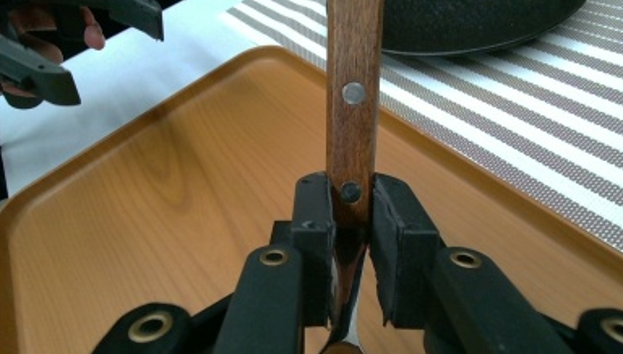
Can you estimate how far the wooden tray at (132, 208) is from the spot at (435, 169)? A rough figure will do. Estimated: 21 cm.
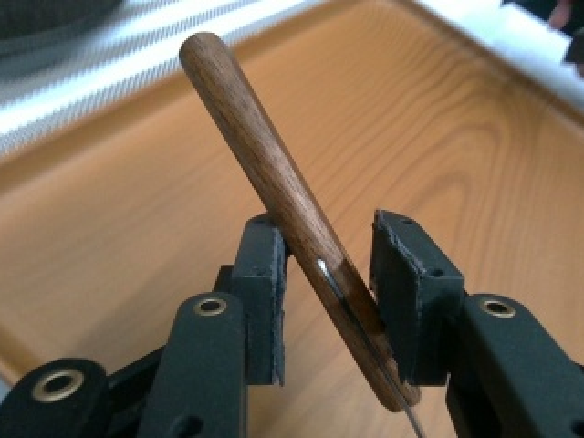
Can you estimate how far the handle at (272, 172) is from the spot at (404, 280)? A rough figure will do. Estimated: 4 cm.
